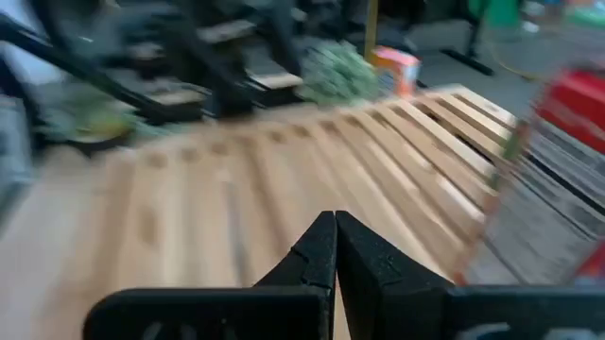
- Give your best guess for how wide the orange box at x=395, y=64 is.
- Around 8.3 cm across.
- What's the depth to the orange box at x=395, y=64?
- The camera is 57.3 cm from the orange box at x=395, y=64.
